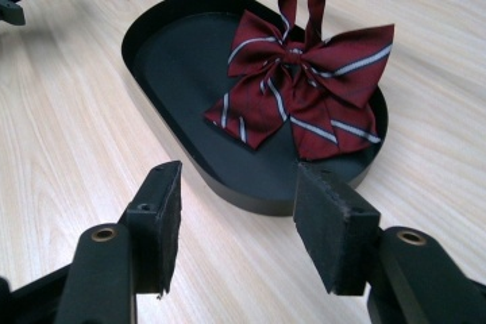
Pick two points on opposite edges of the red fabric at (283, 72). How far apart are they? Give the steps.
Actual span ≈ 12.3 cm
Edge pixels: (229, 61), (373, 92)
Span in pixels = √((373 − 229)² + (92 − 61)²) = 147 px
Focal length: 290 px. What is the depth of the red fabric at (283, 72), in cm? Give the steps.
Distance = focal length × actual span ÷ span in pixels = 290 × 12.3 ÷ 147 = 24.3 cm
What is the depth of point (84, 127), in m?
0.30
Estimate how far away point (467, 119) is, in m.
0.23
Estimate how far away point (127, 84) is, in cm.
32.5
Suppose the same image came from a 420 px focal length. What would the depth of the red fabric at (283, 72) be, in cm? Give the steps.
Distance = focal length × actual span ÷ span in pixels = 420 × 12.3 ÷ 147 = 35.1 cm
